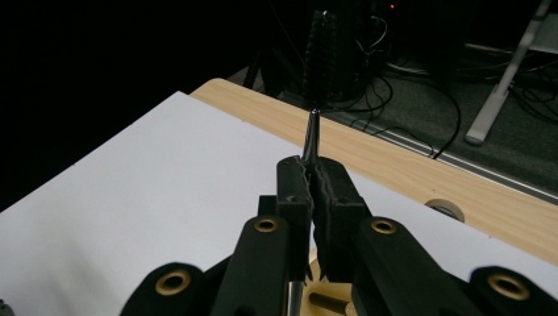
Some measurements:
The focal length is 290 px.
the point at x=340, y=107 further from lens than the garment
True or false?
I'd need a view that shows the garment, and this one doesn't.

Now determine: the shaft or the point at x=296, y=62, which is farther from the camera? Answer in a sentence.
The point at x=296, y=62 is further away.

